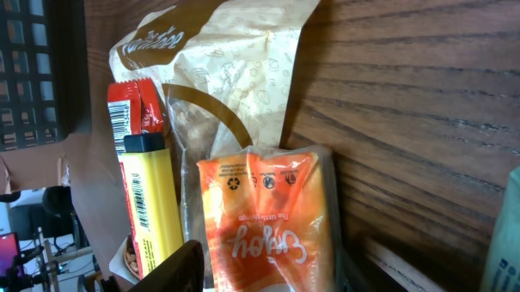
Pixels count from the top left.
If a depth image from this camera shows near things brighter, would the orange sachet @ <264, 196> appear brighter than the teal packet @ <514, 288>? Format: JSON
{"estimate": "no"}
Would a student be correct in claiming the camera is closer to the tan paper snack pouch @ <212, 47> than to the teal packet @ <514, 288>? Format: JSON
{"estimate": "no"}
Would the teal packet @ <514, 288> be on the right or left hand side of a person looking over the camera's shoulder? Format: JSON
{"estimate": "right"}
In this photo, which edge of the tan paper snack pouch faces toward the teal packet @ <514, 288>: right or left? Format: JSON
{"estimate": "right"}
